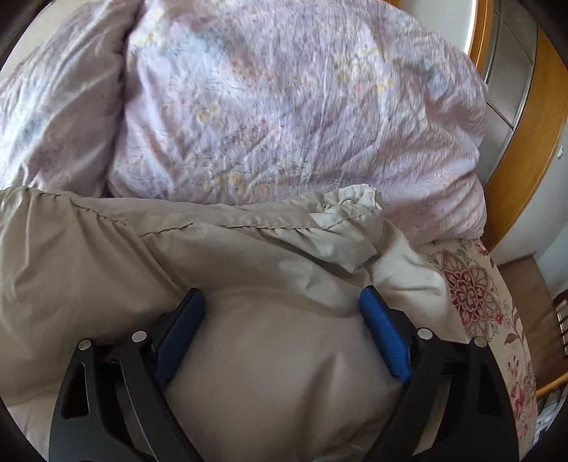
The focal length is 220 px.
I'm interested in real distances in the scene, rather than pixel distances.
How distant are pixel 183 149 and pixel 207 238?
0.377 ft

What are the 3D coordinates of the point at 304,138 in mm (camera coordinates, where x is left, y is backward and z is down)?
(-17, -172, -77)

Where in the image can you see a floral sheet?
[471, 284]

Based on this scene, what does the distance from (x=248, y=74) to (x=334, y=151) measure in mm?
100

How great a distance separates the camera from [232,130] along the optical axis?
170mm

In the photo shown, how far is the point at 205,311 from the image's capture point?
0.107 metres

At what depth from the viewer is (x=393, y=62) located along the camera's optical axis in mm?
143

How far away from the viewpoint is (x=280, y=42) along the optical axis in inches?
5.39

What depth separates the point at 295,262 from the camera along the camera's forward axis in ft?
0.398

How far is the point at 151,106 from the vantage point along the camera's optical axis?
157 millimetres

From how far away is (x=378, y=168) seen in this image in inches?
7.56

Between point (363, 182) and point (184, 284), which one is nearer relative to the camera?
point (184, 284)

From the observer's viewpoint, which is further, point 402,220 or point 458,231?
point 458,231

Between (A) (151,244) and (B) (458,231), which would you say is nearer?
(A) (151,244)

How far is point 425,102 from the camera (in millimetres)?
165

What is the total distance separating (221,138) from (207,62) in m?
0.073

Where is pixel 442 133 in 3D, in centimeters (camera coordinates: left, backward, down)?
(-18.5, -18.6, -11.4)

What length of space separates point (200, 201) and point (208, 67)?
125mm
